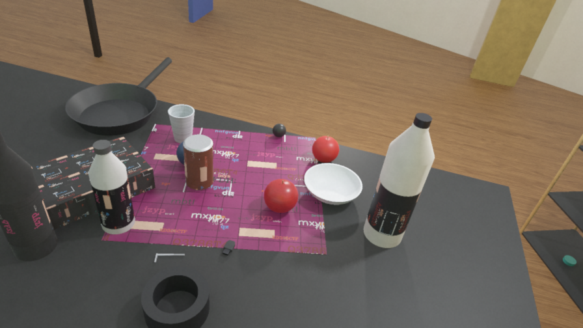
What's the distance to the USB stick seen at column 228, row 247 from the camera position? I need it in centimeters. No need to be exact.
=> The USB stick seen at column 228, row 247 sits about 85 cm away.
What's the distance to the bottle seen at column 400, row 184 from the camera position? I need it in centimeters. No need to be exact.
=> 80 cm.
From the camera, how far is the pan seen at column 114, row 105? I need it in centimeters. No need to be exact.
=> It's about 123 cm away.
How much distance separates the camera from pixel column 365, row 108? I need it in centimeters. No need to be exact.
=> Depth: 279 cm.
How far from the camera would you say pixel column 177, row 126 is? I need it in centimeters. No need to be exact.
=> Around 109 cm.
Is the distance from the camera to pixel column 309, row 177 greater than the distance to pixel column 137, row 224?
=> Yes
